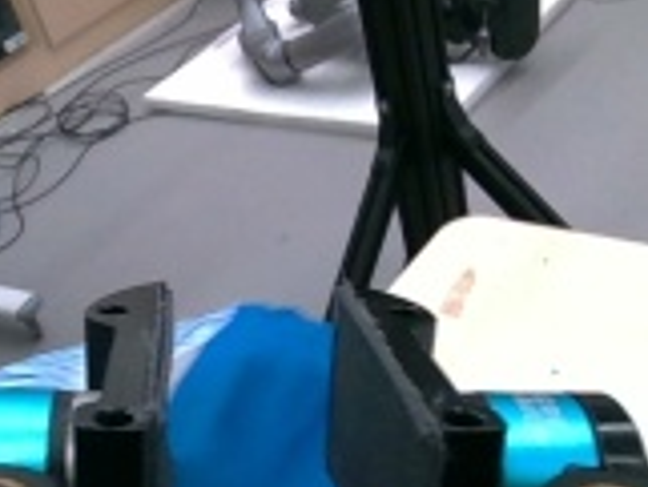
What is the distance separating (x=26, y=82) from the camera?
2.63m

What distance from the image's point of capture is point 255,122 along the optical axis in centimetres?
215.5

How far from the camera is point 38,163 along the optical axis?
2.25 meters

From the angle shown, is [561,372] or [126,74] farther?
[126,74]

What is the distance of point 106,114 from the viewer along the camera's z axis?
94.05 inches

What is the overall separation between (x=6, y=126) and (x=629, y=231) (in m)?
1.74

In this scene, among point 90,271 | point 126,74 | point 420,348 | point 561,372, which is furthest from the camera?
point 126,74

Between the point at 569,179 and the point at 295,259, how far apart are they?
51.5 cm

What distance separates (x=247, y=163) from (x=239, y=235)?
0.28m

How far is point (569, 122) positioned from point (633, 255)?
138.1cm

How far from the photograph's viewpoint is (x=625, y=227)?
5.142 feet

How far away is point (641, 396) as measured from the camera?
0.43m

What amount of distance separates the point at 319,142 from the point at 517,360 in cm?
157.3

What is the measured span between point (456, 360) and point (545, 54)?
1.75 m

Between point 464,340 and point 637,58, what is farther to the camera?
point 637,58

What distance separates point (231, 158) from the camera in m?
2.04

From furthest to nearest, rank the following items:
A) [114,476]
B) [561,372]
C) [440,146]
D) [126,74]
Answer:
1. [126,74]
2. [440,146]
3. [561,372]
4. [114,476]

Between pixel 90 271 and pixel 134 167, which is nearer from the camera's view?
pixel 90 271

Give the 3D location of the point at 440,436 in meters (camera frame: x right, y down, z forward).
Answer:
(0.010, 0.017, 0.079)

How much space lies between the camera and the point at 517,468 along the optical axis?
81 millimetres

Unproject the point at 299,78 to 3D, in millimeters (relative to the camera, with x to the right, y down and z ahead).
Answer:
(-69, -402, 2215)

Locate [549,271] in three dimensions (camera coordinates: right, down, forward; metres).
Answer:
(0.128, 0.018, 0.539)

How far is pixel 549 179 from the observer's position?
1718 millimetres
